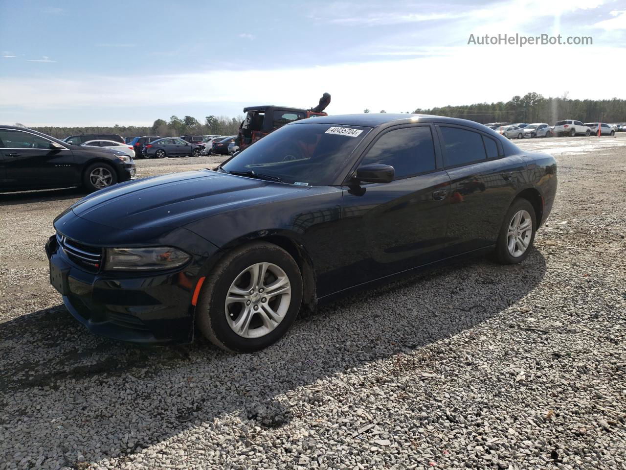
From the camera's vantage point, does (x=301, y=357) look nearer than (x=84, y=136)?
Yes

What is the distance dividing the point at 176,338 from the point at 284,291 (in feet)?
2.44

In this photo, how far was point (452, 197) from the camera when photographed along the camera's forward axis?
12.9ft

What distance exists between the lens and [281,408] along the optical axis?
2424 mm

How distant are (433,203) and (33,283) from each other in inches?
144

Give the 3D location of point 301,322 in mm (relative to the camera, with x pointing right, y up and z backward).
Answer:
(-90, -661, -3445)

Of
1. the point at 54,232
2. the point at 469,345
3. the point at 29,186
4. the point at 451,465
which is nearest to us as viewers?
the point at 451,465

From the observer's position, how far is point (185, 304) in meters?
2.65

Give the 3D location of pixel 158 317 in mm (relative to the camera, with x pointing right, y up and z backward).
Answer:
(-880, -470, -2607)

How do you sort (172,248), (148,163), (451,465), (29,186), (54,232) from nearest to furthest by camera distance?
(451,465)
(172,248)
(54,232)
(29,186)
(148,163)

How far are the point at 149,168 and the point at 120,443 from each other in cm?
1734

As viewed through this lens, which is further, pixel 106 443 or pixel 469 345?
pixel 469 345

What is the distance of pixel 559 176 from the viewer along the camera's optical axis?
12.1 meters

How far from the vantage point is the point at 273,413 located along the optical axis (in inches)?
93.6

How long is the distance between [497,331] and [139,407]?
244 centimetres

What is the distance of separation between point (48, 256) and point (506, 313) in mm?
3477

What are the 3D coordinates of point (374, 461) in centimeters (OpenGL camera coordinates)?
(27, -101, -204)

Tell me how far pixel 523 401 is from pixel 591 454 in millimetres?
426

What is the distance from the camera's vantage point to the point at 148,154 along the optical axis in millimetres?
30828

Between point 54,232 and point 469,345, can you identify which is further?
point 54,232

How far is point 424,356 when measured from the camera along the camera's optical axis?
2969 mm

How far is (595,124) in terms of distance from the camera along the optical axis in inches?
1939

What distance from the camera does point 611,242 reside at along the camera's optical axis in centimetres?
554
